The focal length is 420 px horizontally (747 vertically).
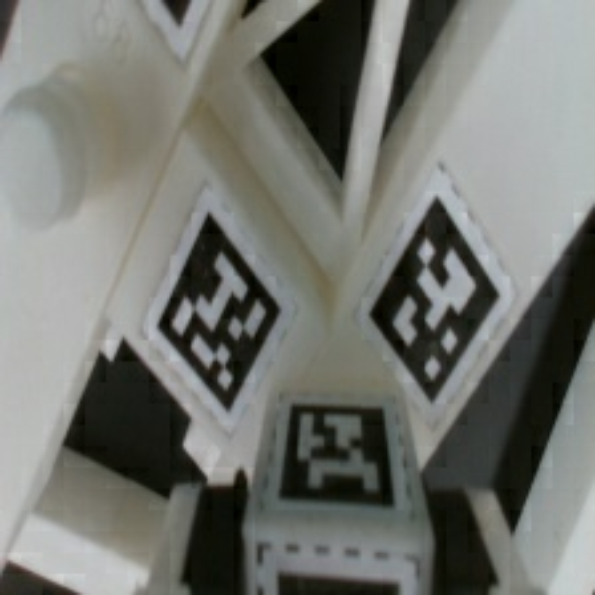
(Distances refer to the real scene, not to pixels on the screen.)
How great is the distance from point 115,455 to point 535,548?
21.9 centimetres

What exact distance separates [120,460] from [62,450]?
0.096ft

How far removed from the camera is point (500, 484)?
0.729 ft

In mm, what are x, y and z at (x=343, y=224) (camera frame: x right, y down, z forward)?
(13, -12, 130)

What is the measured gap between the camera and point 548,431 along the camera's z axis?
8.46 inches

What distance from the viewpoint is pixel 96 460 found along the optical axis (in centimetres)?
22.5

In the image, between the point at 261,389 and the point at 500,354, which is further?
the point at 500,354

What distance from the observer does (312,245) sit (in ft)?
0.43

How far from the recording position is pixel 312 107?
18.0 cm

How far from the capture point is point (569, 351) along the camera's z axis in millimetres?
205

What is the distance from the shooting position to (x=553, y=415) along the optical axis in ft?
0.70

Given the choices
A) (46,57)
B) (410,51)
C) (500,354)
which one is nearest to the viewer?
(46,57)

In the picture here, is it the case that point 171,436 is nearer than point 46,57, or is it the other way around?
point 46,57

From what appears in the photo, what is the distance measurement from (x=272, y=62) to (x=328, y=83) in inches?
0.95

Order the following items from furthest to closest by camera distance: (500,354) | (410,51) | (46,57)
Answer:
(500,354) → (410,51) → (46,57)

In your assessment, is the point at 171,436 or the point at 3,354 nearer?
the point at 3,354

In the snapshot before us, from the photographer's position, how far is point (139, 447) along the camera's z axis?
22.3 centimetres

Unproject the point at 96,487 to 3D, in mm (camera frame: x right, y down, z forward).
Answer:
(-106, 57, 217)

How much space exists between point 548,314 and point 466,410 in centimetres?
4.6

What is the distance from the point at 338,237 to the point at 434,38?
0.08m

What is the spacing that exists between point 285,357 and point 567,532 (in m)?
0.16

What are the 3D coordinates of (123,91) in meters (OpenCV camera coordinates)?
(-0.046, -0.029, 0.108)

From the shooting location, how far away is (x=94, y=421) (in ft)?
0.72
